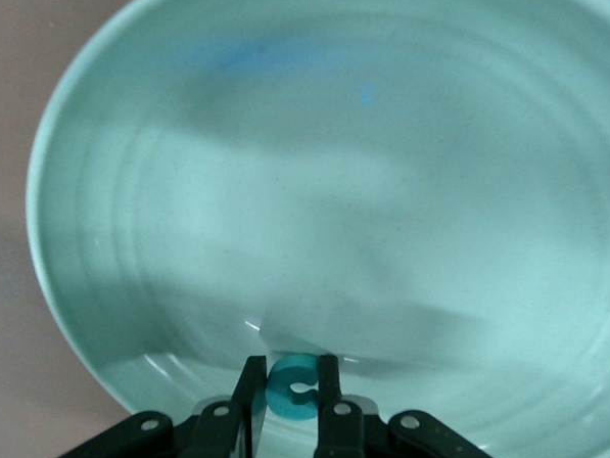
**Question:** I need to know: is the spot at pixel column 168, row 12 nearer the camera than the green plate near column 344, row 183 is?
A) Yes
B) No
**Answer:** A

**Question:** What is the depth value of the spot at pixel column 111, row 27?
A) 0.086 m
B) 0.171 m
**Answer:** A

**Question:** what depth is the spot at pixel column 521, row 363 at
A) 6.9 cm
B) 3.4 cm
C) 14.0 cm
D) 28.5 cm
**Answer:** C

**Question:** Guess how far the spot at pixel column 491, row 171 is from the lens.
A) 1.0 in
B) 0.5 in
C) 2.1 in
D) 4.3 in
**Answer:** D

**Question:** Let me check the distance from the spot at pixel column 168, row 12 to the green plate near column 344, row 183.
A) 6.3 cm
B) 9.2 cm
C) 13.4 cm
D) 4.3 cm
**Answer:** A

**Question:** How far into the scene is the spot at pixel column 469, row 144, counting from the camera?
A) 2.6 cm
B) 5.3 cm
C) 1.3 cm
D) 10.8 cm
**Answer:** D

